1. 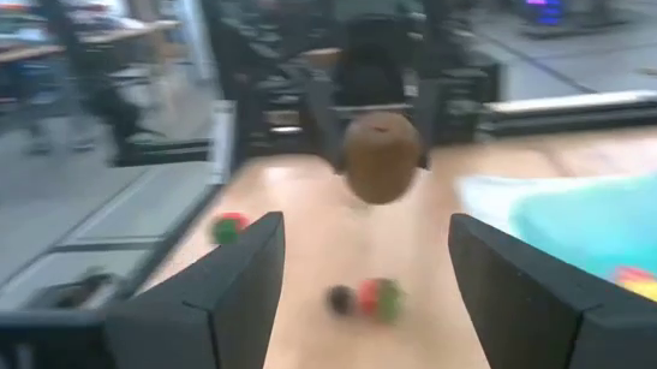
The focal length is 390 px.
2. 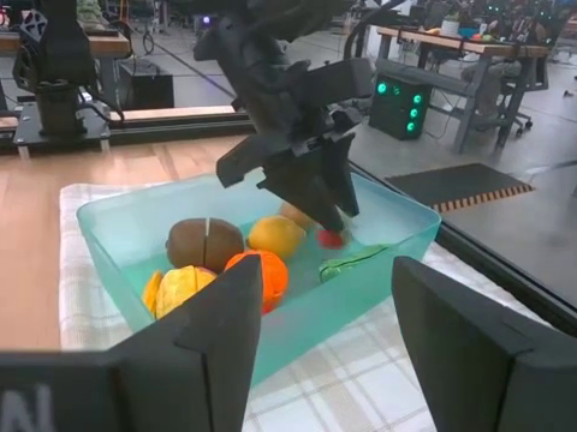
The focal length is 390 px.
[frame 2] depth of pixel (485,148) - 3.269 m
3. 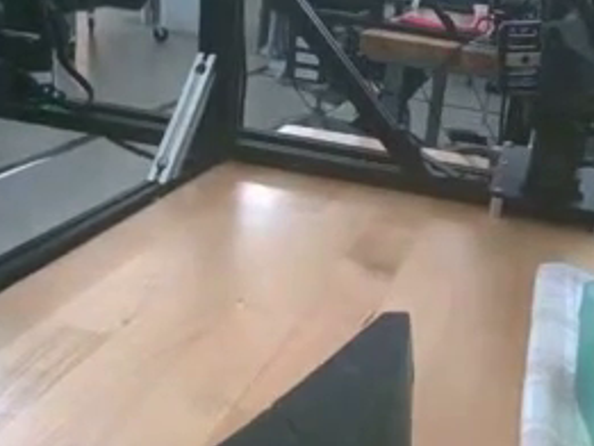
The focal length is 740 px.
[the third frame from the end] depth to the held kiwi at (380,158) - 0.244 m
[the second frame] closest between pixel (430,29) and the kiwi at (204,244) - The kiwi at (204,244)
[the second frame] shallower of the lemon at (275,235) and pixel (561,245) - The lemon at (275,235)
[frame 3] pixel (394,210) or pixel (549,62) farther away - Pixel (394,210)
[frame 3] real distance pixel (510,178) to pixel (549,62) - 0.223 m
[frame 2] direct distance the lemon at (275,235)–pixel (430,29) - 3.503 m
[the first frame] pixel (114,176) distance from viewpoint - 3.108 m
